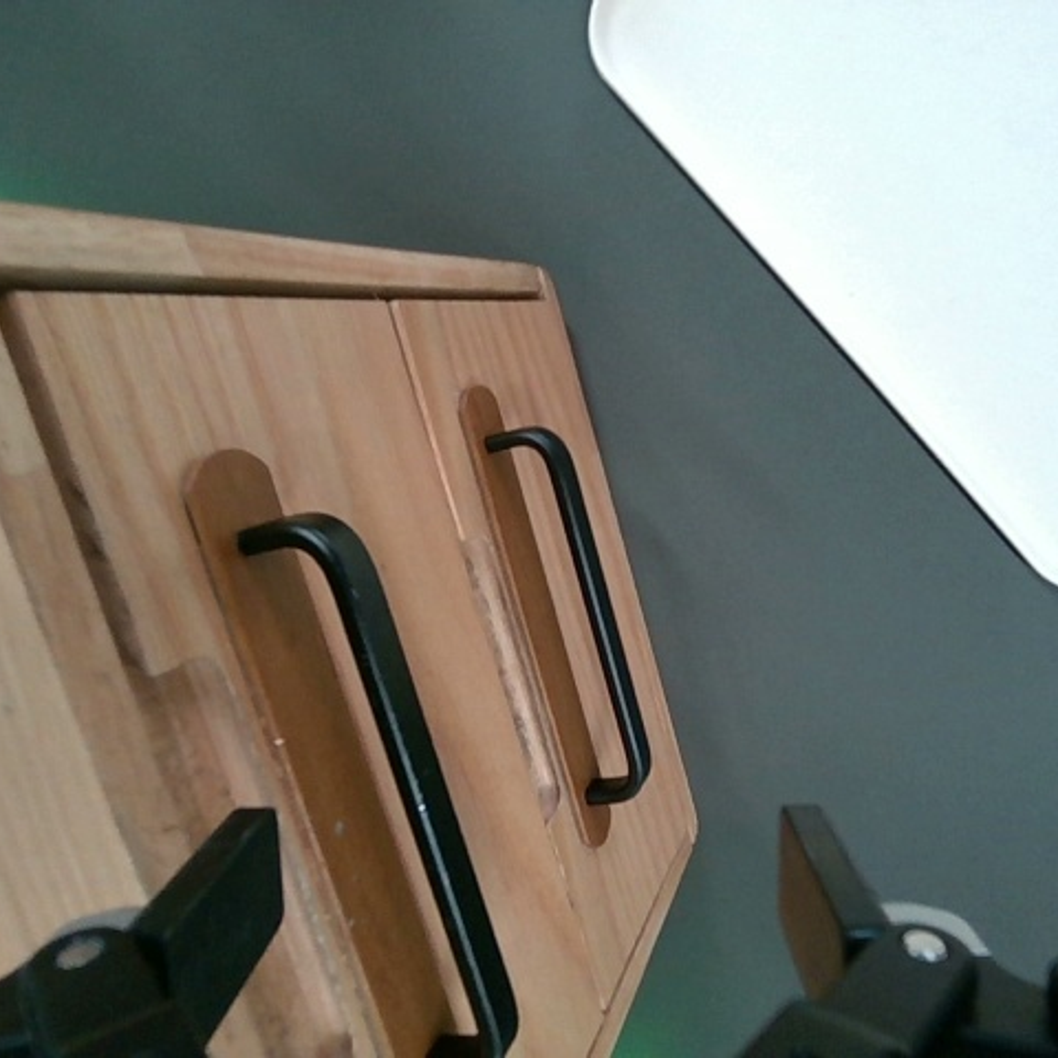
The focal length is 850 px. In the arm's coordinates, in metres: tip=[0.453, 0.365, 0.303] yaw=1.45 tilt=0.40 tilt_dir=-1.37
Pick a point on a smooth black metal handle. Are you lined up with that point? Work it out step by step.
Smooth black metal handle: at (336, 549)
Spot straight below the gripper: (786, 486)
Gap right in the image ~ -0.070 m
Gap up in the image ~ 0.034 m (measured parallel to the ground, though from here the point appears below the landing spot)
Image right, in the arm's axes = (cos(yaw), sin(yaw)) = (cos(1.45), sin(1.45)) = (0.121, 0.993)
Image up, in the arm's axes = (-sin(yaw), cos(yaw)) = (-0.993, 0.121)
Move = gap right * image right + gap up * image up = -0.070 * (0.121, 0.993) + 0.034 * (-0.993, 0.121) = (-0.042, -0.065) m
Goal = tip + move = (0.453, 0.365) + (-0.042, -0.065) = (0.411, 0.300) m
Length of the move = sqrt((-0.042)**2 + (-0.065)**2) = 0.077 m
Lined up (within 0.02 m)? 0.077 >= 0.02, so no
